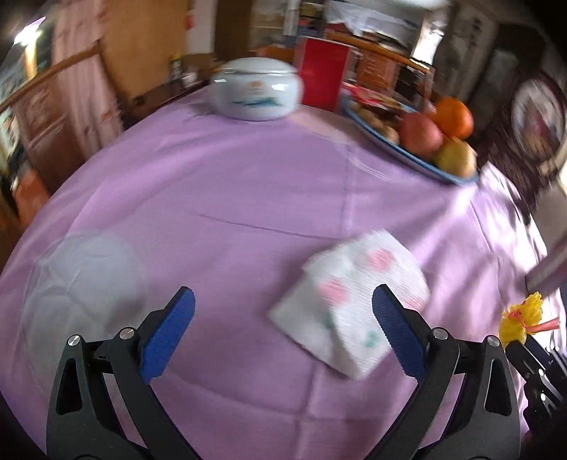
point (x=156, y=96) depth value (inches): 51
more distant of the napkin near (x=349, y=304) / point (x=455, y=233): point (x=455, y=233)
closer: point (x=316, y=342) or point (x=226, y=179): point (x=316, y=342)
Distance (point (x=271, y=331), the napkin near (x=349, y=304)) (inches): 2
depth at point (x=460, y=323) (inches): 5
distance camera to point (x=286, y=246) (inches): 7
point (x=271, y=331) distance to camera (inches): 5
